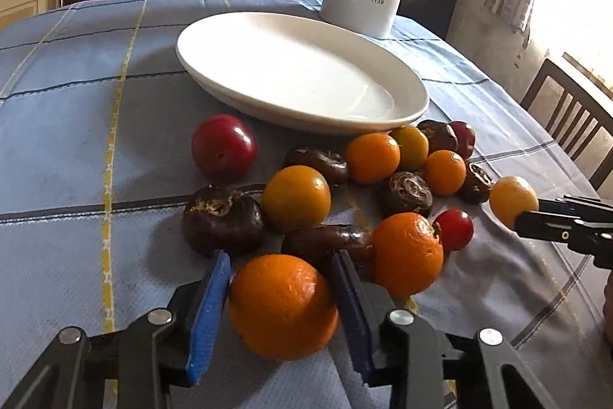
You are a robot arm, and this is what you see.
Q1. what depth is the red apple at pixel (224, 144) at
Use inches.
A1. It's roughly 7.0 inches from the lens.

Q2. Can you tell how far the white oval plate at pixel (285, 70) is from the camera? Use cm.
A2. About 31.0 centimetres.

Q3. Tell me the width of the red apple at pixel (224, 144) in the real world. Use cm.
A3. 4.0 centimetres, roughly.

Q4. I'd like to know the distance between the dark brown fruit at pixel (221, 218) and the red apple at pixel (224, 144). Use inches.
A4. Estimated: 1.8 inches.

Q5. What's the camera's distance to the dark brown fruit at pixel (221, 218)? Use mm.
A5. Its depth is about 155 millimetres.

